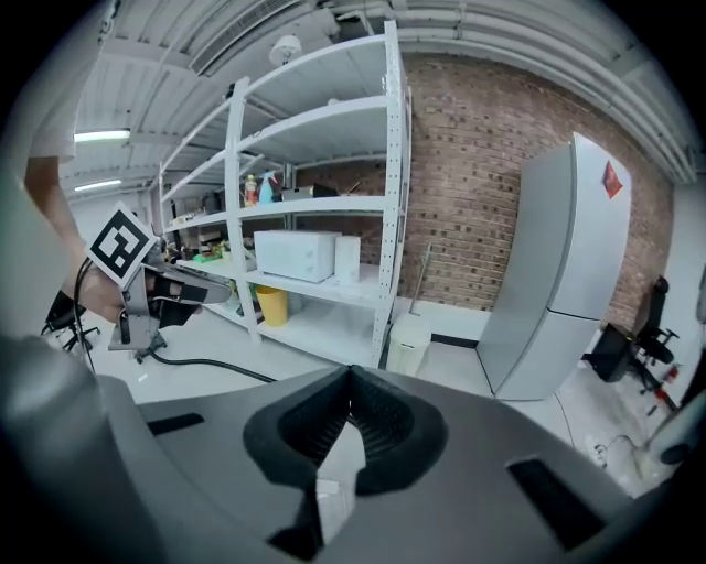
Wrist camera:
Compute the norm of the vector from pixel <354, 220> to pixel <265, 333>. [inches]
43.8 inches

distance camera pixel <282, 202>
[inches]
28.4 inches

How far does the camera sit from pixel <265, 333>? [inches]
45.1 inches

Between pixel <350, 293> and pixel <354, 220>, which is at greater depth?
pixel <354, 220>

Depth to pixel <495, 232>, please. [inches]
37.5 inches

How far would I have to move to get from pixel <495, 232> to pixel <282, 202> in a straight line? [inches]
54.4 inches

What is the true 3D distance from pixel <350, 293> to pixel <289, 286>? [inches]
13.9 inches

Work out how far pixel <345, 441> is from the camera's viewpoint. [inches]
25.0 inches

